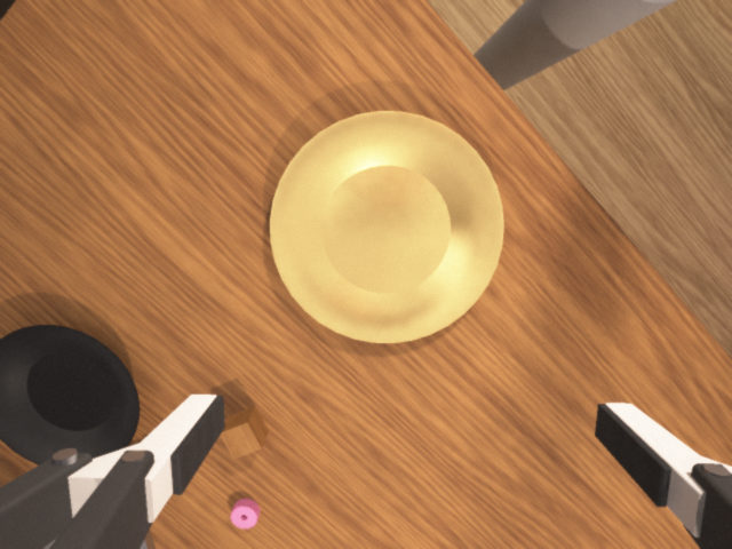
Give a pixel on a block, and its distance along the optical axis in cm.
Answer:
[244,432], 45.7 cm

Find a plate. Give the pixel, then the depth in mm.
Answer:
(387, 227), 435 mm

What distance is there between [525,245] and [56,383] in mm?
485

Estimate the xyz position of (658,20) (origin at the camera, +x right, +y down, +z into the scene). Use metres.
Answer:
(0.624, -0.543, 1.005)

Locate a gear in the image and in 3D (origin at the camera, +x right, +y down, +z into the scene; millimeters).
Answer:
[245,514], at (-129, 256, 502)

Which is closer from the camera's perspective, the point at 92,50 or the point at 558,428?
the point at 92,50

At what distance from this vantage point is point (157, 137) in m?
0.423

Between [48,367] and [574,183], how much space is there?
540 mm

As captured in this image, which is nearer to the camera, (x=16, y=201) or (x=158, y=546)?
(x=16, y=201)

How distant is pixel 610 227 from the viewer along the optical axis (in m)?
0.436

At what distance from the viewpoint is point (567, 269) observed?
0.446 meters

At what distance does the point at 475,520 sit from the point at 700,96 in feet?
3.439

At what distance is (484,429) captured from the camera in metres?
0.488

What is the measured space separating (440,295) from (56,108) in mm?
384

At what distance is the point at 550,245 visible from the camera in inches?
17.37

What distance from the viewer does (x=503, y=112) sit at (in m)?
0.414

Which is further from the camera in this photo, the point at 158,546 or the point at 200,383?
the point at 158,546

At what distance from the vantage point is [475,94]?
1.347 ft

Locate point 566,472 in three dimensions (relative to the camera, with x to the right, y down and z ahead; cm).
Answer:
(21.3, 21.0, 49.9)

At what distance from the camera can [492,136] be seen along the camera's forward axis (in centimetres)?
41.9
